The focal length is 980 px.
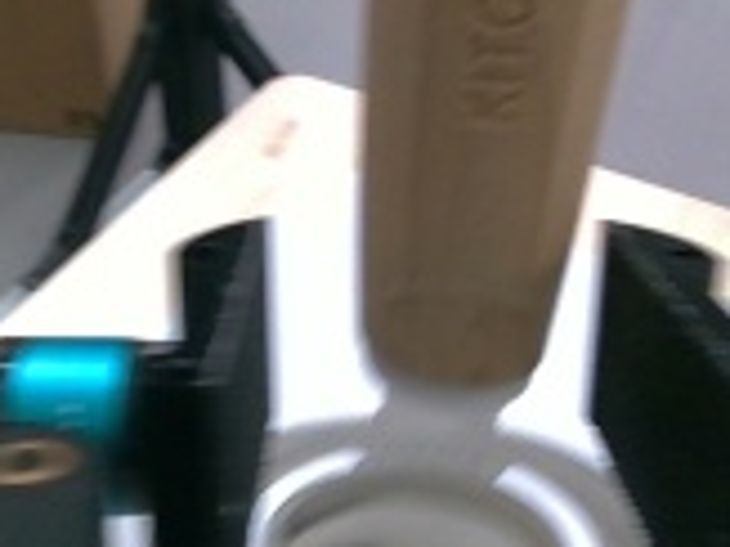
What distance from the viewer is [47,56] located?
60.86 inches

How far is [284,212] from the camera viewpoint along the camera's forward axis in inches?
21.89

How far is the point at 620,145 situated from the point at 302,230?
129.6cm

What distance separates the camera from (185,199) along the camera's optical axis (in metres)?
0.582

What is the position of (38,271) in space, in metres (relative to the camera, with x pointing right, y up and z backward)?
(-0.476, 0.004, -1.403)

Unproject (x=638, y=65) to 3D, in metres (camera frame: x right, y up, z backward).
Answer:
(0.540, 0.414, -1.933)

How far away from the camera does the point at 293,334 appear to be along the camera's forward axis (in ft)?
1.582

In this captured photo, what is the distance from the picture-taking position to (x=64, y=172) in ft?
5.206

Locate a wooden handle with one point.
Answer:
(512, 6)

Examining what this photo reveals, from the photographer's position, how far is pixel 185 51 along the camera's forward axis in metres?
1.430

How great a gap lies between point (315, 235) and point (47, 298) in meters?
0.149

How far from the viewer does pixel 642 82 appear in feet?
6.163

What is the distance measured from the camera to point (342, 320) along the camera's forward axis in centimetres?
49.2
